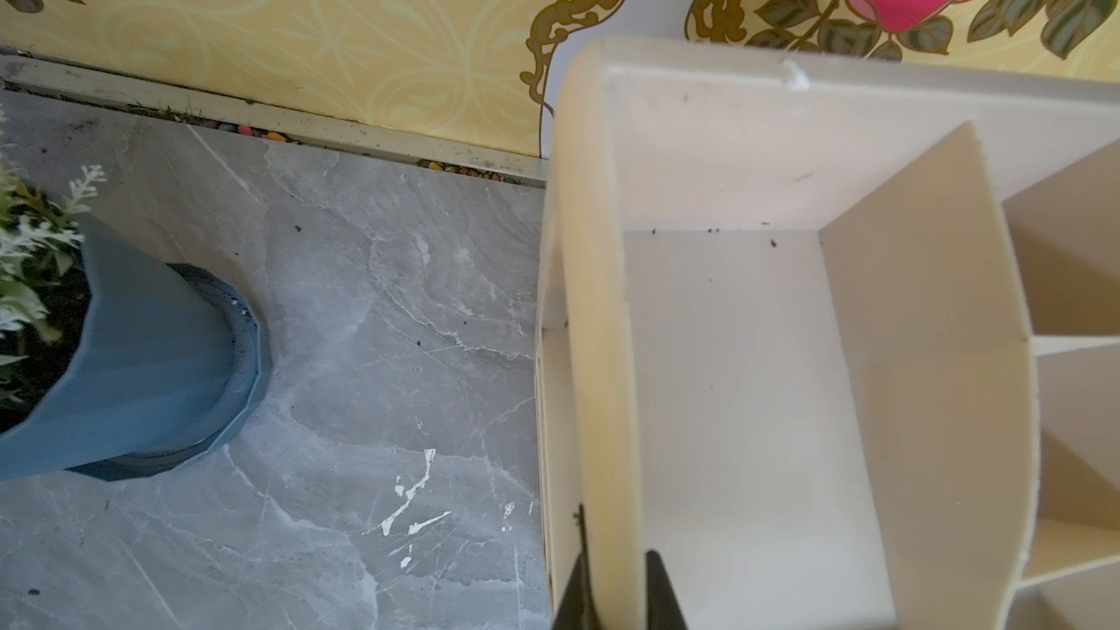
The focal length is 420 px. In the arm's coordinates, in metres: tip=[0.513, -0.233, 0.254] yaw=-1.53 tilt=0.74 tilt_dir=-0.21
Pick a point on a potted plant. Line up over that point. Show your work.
Potted plant: pixel (133, 342)
Going straight down, the gripper lands at: (612, 575)
Error right in the image ≈ -0.202 m
Error up in the image ≈ 0.072 m
Image right, in the arm's axes = (cos(yaw), sin(yaw)) = (cos(-1.53), sin(-1.53)) = (0.041, -0.999)
Image up, in the arm's axes = (-sin(yaw), cos(yaw)) = (0.999, 0.041)
Move = error right · image right + error up · image up = -0.202 · (0.041, -0.999) + 0.072 · (0.999, 0.041) = (0.064, 0.205) m
Target = tip + move = (0.513, -0.233) + (0.064, 0.205) = (0.577, -0.028) m
Distance to move = √(0.064² + 0.205²) = 0.215 m
Lined up already (within 0.02 m)? 0.215 ≥ 0.02, so no
